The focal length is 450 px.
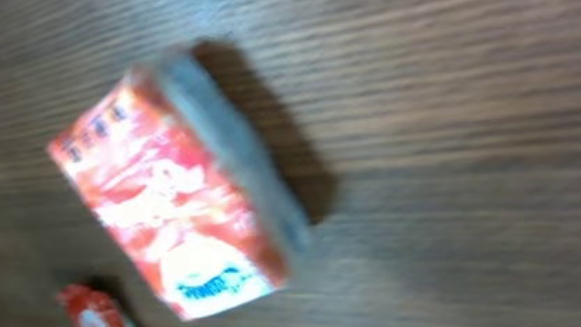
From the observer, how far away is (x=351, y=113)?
129 mm

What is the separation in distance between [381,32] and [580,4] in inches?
1.60

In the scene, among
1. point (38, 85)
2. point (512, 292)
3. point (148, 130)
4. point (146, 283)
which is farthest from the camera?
point (146, 283)

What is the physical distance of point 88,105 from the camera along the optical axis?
15.6 cm

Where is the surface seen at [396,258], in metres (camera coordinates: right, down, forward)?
(0.032, 0.029, 0.142)

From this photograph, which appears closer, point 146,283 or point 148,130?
point 148,130

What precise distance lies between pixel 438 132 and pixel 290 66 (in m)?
0.043

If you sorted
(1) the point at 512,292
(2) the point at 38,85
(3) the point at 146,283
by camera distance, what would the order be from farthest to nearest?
(3) the point at 146,283 → (2) the point at 38,85 → (1) the point at 512,292

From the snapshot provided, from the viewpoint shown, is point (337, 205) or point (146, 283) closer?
point (337, 205)

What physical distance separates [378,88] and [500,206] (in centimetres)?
4.5

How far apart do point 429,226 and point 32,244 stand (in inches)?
6.85

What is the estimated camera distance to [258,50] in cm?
13.0

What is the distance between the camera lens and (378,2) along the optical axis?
0.117 metres

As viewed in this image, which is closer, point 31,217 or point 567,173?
point 567,173

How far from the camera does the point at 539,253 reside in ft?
0.422

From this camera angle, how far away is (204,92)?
0.404 feet

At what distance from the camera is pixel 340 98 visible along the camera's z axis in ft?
0.422

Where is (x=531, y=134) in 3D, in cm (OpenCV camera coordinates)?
(5.8, -0.7, 11.8)

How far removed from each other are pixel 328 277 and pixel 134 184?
7.1cm

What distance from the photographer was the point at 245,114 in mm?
139

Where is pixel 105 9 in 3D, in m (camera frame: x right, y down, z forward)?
(-0.059, -0.049, 0.140)

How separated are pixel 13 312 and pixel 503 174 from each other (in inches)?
9.58

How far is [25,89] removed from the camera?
16.3 centimetres
